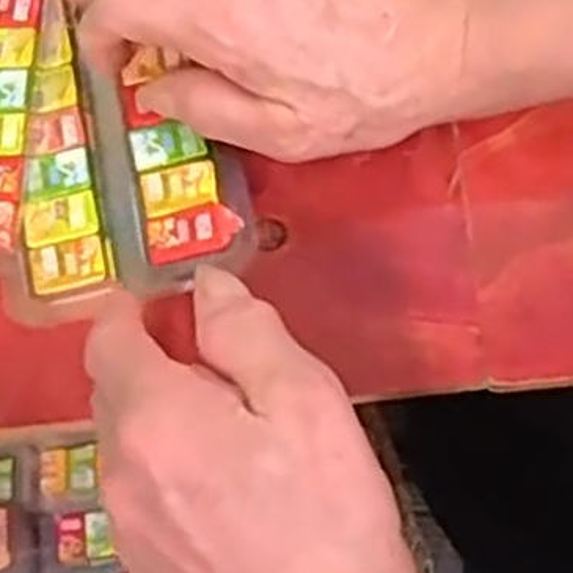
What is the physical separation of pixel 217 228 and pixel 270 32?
68 millimetres

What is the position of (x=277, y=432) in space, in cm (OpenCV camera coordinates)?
(-0.2, 3.7, 27.0)

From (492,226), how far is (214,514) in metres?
0.15

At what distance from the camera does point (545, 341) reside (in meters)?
0.35

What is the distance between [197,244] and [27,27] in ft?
0.36

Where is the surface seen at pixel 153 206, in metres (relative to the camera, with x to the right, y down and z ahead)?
(-0.046, -0.028, 0.357)

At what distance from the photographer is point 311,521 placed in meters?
0.27

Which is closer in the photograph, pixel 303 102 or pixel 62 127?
pixel 303 102

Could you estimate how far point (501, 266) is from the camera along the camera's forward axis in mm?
360

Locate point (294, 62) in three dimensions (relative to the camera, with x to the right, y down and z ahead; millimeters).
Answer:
(3, -71, 324)

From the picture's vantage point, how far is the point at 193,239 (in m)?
0.35

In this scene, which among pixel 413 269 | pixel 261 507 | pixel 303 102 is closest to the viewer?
pixel 261 507

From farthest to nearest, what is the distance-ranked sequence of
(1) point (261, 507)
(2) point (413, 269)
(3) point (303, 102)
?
(2) point (413, 269) > (3) point (303, 102) > (1) point (261, 507)

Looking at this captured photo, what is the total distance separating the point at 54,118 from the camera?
0.38 meters

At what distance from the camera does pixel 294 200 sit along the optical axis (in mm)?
375

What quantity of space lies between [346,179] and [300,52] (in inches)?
2.49

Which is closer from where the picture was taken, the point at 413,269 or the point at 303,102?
the point at 303,102

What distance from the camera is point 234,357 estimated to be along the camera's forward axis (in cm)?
28.8

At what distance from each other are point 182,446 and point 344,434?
4.2 cm

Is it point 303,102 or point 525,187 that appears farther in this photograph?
point 525,187

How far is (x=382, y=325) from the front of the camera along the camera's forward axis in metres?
0.36

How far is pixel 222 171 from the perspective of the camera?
364 millimetres

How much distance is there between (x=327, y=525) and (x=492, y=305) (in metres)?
0.12
